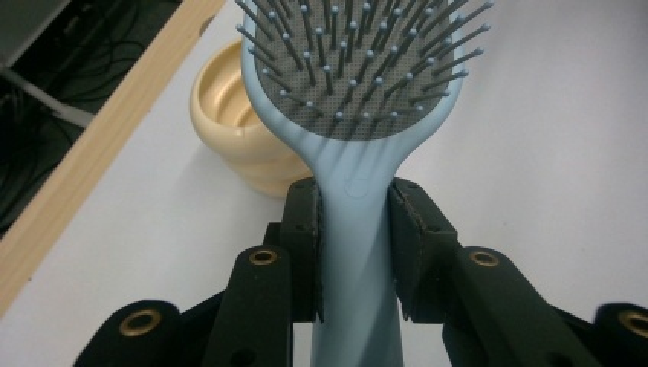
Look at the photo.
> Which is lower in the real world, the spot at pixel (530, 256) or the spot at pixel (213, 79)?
The spot at pixel (530, 256) is lower.
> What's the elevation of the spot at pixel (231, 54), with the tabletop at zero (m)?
It's 0.091 m up.
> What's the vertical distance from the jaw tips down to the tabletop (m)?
The tips are 0.155 m up.
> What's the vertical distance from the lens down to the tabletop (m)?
The camera is at 0.263 m.
